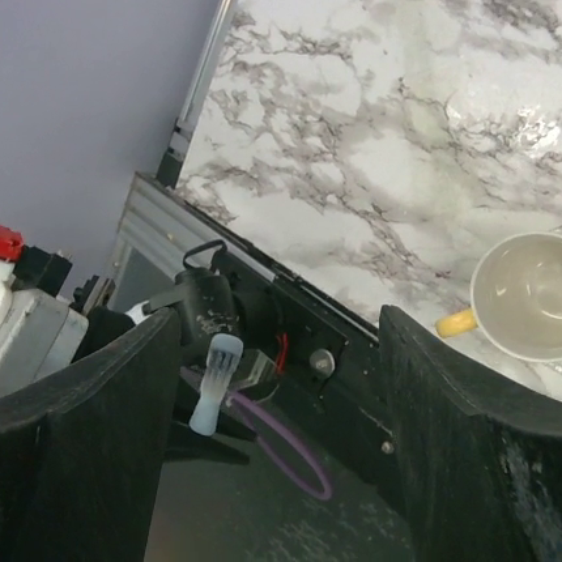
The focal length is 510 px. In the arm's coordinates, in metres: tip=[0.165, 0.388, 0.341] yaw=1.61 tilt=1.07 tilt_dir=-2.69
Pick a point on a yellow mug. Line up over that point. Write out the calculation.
Yellow mug: pixel (540, 288)
Going straight down, the gripper lands at: (533, 295)
Gap right in the picture ~ 0.005 m
Gap up in the picture ~ 0.006 m
Picture right, in the arm's axes = (cos(yaw), sin(yaw)) = (cos(1.61), sin(1.61)) = (-0.039, 0.999)
Picture up, in the arm's axes = (-sin(yaw), cos(yaw)) = (-0.999, -0.039)
Move = gap right * picture right + gap up * picture up = 0.005 * (-0.039, 0.999) + 0.006 * (-0.999, -0.039) = (-0.006, 0.005) m
Target = tip + move = (0.165, 0.388) + (-0.006, 0.005) = (0.159, 0.393) m
Length of the move = sqrt((-0.006)**2 + 0.005**2) = 0.008 m
Lined up already (within 0.02 m)? 0.008 < 0.02, so yes
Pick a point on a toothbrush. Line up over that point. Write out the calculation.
Toothbrush: pixel (218, 378)
Going straight down, the gripper lands at: (533, 295)
Gap right in the picture ~ -0.083 m
Gap up in the picture ~ -0.034 m
Picture right, in the arm's axes = (cos(yaw), sin(yaw)) = (cos(1.61), sin(1.61)) = (-0.039, 0.999)
Picture up, in the arm's axes = (-sin(yaw), cos(yaw)) = (-0.999, -0.039)
Move = gap right * picture right + gap up * picture up = -0.083 * (-0.039, 0.999) + (-0.034) * (-0.999, -0.039) = (0.037, -0.082) m
Target = tip + move = (0.165, 0.388) + (0.037, -0.082) = (0.202, 0.306) m
Length of the move = sqrt(0.037**2 + (-0.082)**2) = 0.090 m
Lined up already (within 0.02 m)? 0.090 >= 0.02, so no
